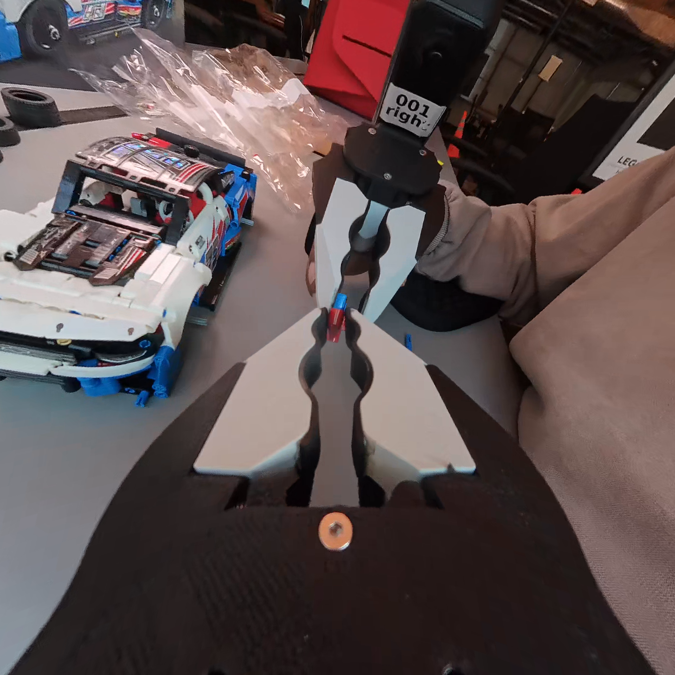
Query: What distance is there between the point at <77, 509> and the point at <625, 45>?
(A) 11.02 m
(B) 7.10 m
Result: (B)
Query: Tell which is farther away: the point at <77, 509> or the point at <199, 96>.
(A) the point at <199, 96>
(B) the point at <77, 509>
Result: (A)
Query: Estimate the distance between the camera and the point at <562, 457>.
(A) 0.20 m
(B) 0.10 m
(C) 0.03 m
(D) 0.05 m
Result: (A)
